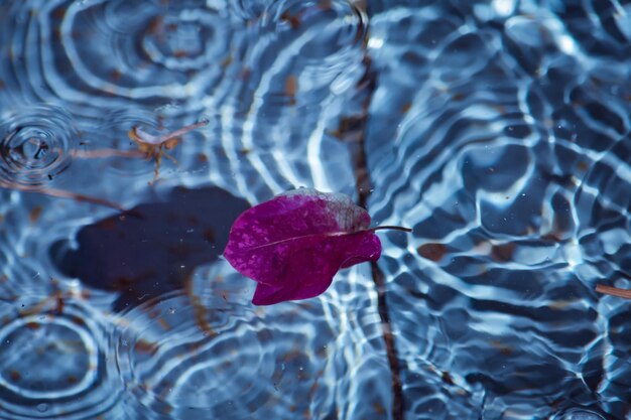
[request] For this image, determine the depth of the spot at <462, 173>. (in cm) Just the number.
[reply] 28.6
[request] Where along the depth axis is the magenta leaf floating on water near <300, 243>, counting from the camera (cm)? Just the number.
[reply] 26.3
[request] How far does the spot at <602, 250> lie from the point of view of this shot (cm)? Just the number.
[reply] 28.2
